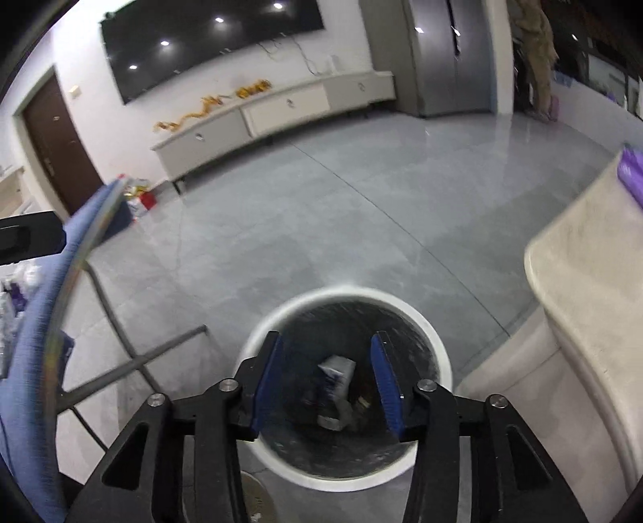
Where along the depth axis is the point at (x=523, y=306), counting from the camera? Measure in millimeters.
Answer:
around 493 millimeters
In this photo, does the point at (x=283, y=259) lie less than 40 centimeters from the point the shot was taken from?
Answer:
no
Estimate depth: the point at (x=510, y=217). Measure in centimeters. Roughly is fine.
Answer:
around 70 centimeters
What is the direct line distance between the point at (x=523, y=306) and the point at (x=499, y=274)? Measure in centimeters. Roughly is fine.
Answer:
around 12 centimeters
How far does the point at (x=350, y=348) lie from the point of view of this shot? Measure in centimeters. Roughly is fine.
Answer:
around 38 centimeters
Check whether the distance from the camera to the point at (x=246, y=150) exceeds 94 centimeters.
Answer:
yes
